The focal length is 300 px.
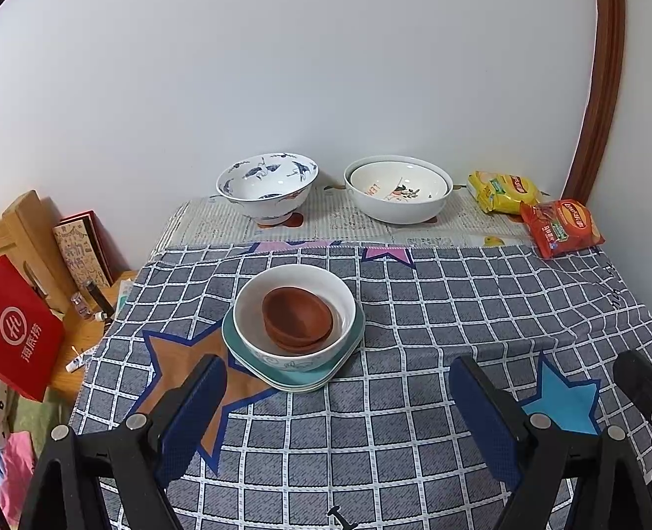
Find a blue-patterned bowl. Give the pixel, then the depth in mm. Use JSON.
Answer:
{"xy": [267, 186], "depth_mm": 582}

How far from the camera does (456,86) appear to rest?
49.1cm

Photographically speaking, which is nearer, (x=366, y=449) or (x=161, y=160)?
(x=366, y=449)

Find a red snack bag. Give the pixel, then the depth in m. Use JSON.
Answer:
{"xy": [561, 227], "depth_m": 0.426}

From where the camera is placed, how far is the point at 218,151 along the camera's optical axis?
57.0 cm

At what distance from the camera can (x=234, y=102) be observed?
0.51m

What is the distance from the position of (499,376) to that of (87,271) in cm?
94.1

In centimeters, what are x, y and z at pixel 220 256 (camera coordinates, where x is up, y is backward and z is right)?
(1.5, -46.6, -16.9)

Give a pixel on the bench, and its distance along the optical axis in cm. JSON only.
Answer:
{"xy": [442, 307], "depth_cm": 38.0}

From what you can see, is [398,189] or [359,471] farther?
[398,189]

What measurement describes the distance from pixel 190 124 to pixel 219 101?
78mm

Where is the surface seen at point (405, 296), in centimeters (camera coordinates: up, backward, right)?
(-4.2, -39.7, 10.6)

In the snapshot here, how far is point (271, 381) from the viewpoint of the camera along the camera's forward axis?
0.28 m

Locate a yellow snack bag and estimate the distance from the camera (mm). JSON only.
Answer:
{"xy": [503, 189], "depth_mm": 519}

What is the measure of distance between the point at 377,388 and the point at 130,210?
0.69 meters

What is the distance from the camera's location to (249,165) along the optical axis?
56.3 cm

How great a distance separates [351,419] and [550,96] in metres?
0.76

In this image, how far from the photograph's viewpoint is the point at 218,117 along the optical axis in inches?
20.58

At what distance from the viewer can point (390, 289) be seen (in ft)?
1.33

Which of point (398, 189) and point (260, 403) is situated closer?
point (260, 403)

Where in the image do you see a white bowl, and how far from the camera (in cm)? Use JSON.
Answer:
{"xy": [294, 359], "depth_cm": 25.6}

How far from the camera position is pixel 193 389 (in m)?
0.08
